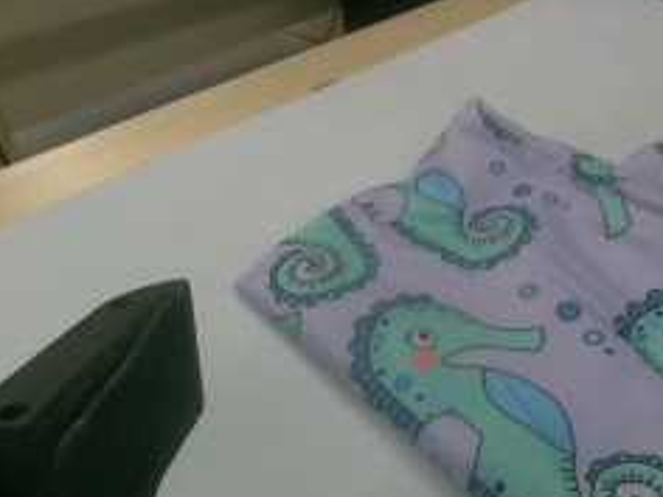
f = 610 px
cloth pixel:
(515, 279)
the spot at (577, 360) depth estimate:
7.1 inches
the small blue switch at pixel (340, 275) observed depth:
small blue switch not found
